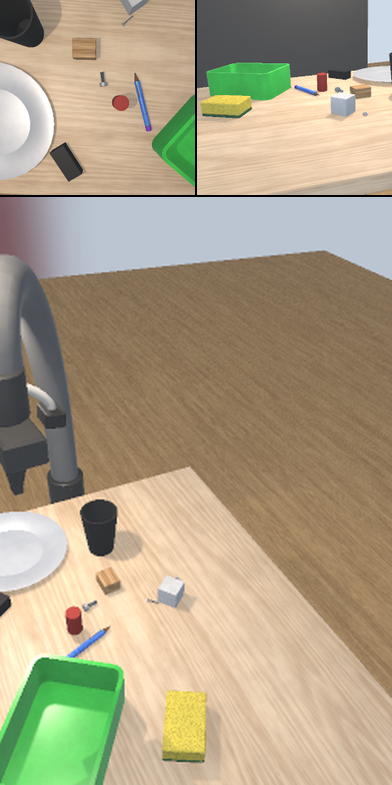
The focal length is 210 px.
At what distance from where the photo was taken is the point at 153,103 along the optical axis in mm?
433

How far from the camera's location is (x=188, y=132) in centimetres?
43.0

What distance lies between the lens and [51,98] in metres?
0.435

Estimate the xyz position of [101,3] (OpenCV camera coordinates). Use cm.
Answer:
(0.9, -18.1, 43.4)

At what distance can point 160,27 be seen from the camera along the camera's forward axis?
43.2 centimetres

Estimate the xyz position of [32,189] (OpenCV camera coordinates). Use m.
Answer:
(-0.144, 0.205, 0.437)

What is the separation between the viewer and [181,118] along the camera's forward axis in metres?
0.393

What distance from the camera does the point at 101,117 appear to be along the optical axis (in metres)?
0.434

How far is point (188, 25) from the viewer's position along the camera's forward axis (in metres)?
0.432

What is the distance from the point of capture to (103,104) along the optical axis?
434mm

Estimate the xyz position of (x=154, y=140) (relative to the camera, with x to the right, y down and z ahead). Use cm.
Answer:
(12.1, 9.3, 42.3)

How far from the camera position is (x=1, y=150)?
0.433 m
